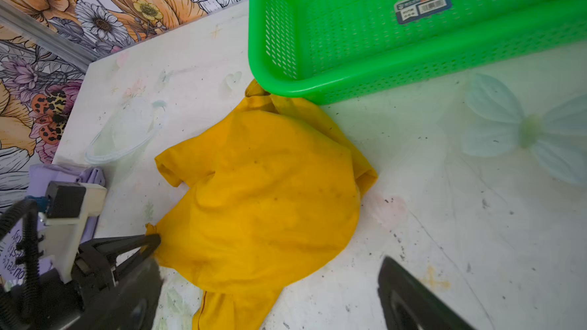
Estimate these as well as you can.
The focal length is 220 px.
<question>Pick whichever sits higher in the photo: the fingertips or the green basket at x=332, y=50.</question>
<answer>the green basket at x=332, y=50</answer>
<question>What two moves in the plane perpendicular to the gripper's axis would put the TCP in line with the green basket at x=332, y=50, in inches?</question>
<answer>right by 3.7 inches and up by 2.2 inches</answer>
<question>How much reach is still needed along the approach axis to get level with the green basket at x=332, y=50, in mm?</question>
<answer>268 millimeters</answer>
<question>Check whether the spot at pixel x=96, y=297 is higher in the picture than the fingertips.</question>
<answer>no</answer>
